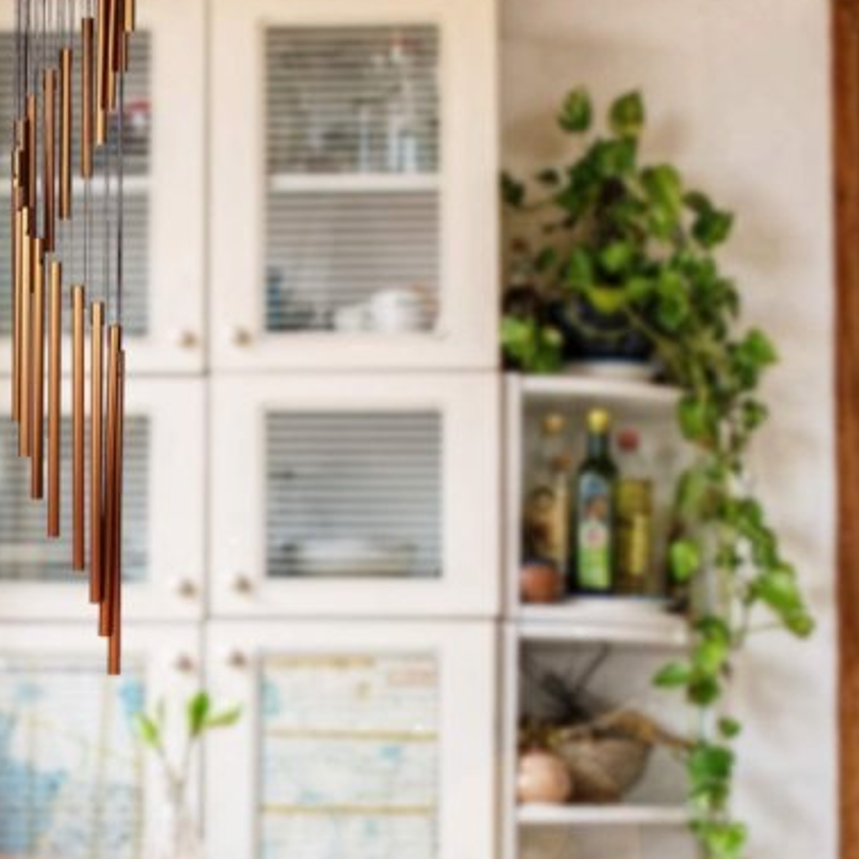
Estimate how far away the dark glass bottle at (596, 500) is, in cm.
459.4
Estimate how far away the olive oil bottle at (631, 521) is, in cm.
464.1
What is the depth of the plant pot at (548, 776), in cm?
448.4
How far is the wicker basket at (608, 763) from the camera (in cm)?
456.6
